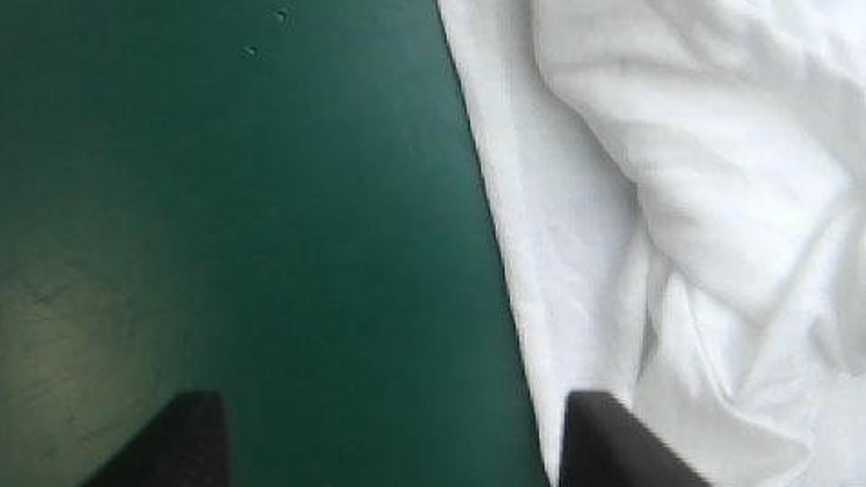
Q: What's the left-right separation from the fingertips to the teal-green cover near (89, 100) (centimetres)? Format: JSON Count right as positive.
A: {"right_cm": -9.2}
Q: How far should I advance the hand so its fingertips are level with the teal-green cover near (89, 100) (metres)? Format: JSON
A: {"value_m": 0.169}
